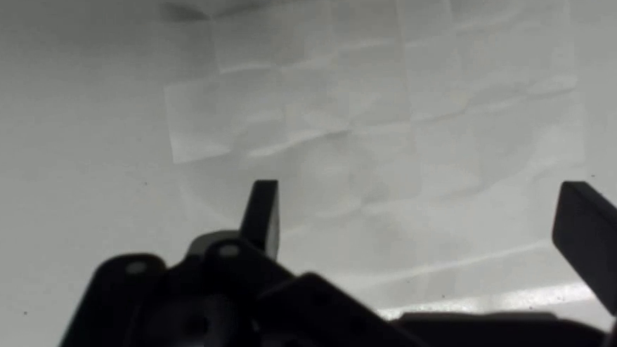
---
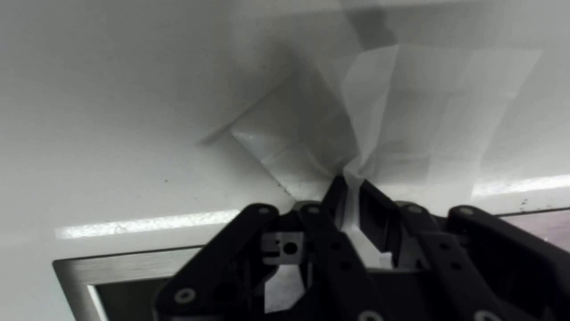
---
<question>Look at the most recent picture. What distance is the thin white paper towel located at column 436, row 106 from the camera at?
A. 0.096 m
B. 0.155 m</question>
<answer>B.</answer>
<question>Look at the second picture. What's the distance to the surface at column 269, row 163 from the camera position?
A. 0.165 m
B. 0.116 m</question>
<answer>A.</answer>
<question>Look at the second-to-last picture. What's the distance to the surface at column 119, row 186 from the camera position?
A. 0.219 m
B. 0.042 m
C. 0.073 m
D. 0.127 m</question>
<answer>A.</answer>
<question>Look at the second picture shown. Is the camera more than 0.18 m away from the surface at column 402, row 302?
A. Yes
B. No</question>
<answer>B.</answer>
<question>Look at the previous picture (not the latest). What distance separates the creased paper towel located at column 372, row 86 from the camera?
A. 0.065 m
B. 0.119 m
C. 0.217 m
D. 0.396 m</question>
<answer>C.</answer>
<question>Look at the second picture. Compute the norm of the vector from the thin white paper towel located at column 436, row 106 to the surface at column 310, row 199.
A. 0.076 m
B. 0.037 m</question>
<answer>A.</answer>
